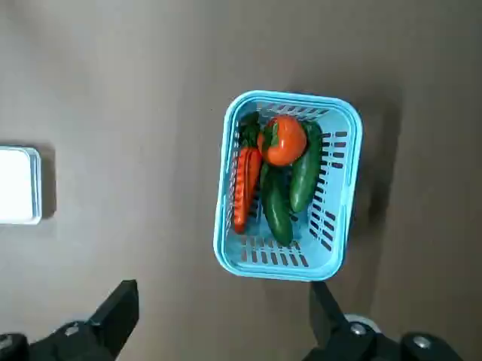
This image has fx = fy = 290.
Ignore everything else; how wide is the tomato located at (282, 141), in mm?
85mm

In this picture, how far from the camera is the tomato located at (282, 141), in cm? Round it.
48cm

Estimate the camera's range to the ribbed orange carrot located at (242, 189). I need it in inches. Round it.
21in

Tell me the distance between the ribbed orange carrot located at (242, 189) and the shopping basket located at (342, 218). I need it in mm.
183mm

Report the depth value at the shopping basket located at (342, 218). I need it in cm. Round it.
44cm

